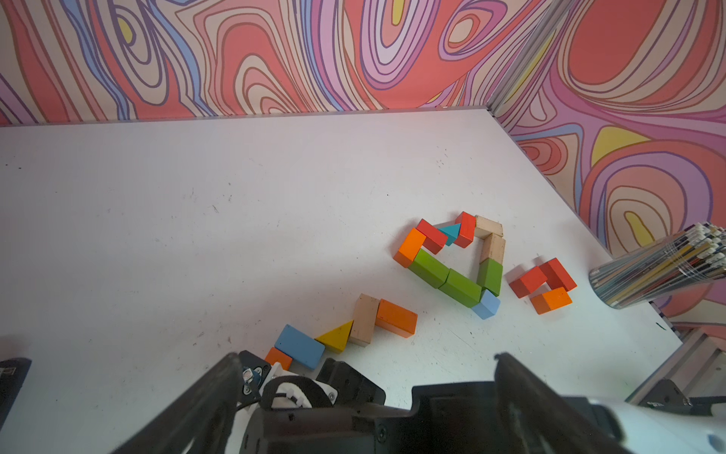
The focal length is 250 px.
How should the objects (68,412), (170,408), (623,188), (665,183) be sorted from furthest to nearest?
1. (623,188)
2. (665,183)
3. (68,412)
4. (170,408)

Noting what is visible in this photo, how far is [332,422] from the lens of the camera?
0.120 m

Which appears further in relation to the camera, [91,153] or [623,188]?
[623,188]

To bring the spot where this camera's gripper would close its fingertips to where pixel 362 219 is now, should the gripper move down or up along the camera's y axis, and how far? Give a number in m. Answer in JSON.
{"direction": "up", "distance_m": 0.056}

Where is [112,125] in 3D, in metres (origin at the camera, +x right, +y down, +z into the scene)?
(-0.451, -0.163, 0.453)

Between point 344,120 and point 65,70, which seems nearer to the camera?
point 65,70

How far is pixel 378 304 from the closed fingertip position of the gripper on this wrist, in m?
0.287

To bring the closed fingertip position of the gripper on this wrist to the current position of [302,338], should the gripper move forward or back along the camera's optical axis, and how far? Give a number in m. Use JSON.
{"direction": "forward", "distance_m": 0.231}

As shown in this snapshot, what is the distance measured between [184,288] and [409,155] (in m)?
0.503

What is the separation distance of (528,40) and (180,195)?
0.961 meters

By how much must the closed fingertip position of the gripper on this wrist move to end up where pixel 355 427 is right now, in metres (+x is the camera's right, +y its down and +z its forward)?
(-0.005, 0.042, 0.027)

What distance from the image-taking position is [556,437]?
6.5cm

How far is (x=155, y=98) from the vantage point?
1.566ft

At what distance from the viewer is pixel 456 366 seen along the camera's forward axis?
0.383 metres

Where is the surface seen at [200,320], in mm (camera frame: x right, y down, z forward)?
(-216, 120, 334)

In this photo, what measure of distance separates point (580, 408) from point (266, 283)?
35.9 centimetres

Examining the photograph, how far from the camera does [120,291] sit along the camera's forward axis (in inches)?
12.97

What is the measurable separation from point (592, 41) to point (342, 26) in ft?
2.014

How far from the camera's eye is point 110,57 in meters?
0.412

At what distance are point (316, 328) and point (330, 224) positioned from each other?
16.9 centimetres

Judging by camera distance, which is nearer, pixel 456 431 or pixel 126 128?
pixel 456 431

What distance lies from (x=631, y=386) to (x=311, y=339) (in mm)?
556

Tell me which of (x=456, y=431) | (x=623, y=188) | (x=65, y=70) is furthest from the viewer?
(x=623, y=188)

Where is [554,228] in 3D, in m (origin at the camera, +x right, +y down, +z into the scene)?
(0.452, 0.012, 0.603)

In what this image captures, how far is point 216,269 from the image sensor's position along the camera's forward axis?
37.2 centimetres

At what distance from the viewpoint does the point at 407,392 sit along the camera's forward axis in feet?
1.148

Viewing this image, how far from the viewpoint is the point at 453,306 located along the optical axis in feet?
1.424
